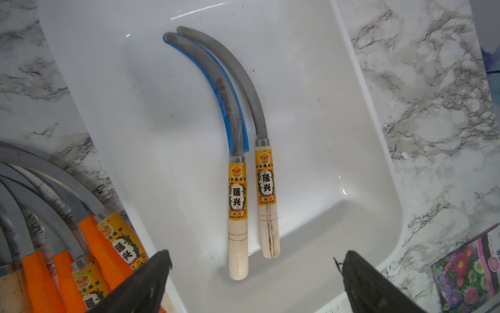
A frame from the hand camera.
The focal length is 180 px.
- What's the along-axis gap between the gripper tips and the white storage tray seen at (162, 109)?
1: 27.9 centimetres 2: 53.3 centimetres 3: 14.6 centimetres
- 3
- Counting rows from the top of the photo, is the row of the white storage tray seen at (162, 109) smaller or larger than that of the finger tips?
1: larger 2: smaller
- 2
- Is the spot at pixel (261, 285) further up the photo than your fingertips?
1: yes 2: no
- 2
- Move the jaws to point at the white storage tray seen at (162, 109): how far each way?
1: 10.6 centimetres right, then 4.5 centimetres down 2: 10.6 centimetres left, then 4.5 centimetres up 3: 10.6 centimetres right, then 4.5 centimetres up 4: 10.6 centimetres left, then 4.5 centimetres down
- 2
